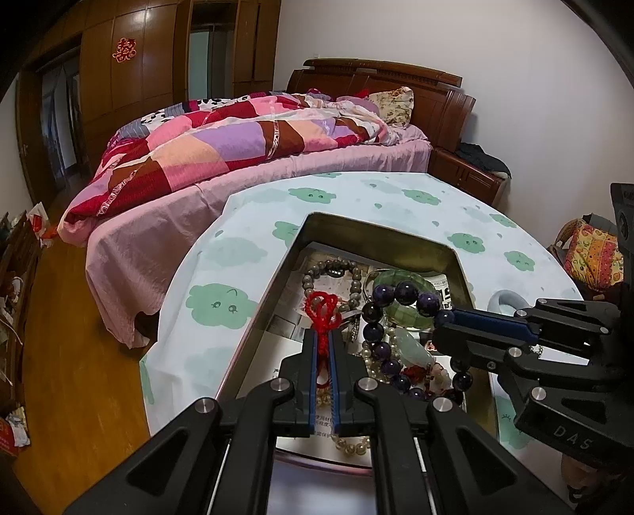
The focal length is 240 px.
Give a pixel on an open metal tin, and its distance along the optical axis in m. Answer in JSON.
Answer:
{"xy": [379, 231], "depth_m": 0.221}

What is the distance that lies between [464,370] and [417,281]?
10.5 cm

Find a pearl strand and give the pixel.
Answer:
(367, 362)

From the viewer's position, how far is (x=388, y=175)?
0.415m

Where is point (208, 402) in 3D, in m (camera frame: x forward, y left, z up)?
(0.064, 0.035, -0.041)

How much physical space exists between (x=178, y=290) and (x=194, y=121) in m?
0.943

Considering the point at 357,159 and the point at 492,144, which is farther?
the point at 492,144

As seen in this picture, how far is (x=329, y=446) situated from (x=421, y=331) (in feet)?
0.352

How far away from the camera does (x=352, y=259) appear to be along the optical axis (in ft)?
0.792

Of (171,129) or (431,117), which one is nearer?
(171,129)

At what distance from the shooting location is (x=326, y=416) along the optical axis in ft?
0.419

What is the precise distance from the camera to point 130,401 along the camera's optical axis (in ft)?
1.886

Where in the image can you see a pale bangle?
(503, 299)

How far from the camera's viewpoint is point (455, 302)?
192 millimetres

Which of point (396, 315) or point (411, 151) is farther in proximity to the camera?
point (411, 151)

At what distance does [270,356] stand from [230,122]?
3.251 ft

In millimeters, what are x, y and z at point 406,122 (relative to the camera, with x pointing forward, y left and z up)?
(1392, -605, 1053)

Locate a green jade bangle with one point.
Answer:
(412, 317)

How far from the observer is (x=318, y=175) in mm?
383

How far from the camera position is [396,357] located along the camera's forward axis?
15.6 cm

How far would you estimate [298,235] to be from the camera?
19.4 centimetres

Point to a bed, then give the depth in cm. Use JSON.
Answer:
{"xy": [245, 150], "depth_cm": 73.7}

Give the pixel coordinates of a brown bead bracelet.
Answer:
[337,273]
